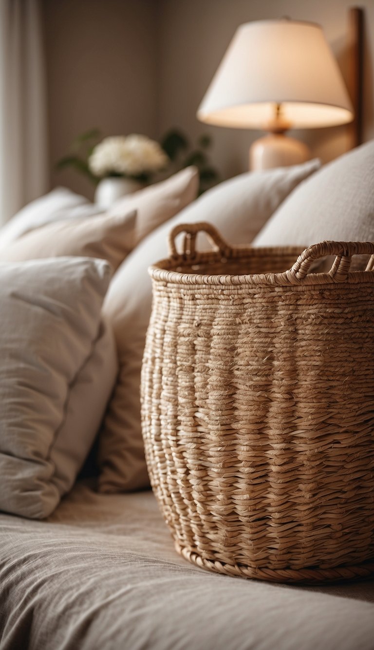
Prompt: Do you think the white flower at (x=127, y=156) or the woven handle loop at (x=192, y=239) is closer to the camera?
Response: The woven handle loop

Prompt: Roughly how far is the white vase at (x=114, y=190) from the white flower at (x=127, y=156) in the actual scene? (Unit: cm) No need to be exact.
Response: About 10 cm

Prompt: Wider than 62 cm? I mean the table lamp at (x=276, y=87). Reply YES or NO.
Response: NO

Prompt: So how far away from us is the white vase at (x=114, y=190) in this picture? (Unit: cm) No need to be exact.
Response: About 264 cm

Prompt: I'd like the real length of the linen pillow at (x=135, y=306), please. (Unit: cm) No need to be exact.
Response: About 57 cm

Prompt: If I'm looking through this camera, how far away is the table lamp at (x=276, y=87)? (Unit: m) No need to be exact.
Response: About 2.01 m

